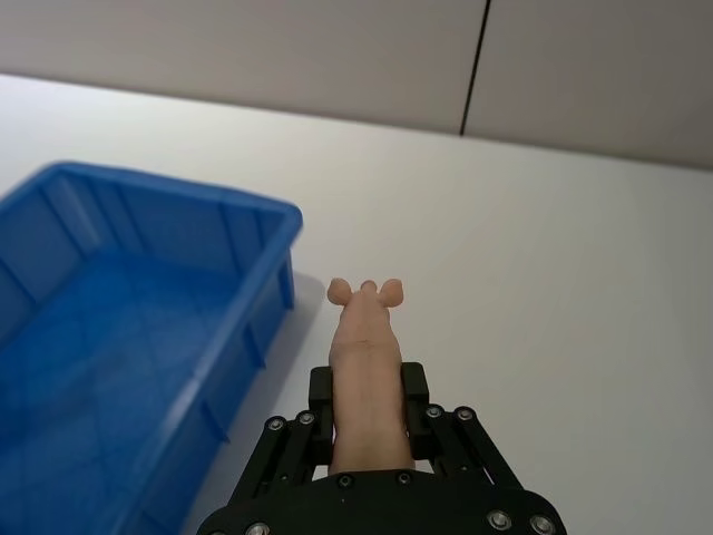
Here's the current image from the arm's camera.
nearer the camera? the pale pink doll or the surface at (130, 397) Going with the pale pink doll.
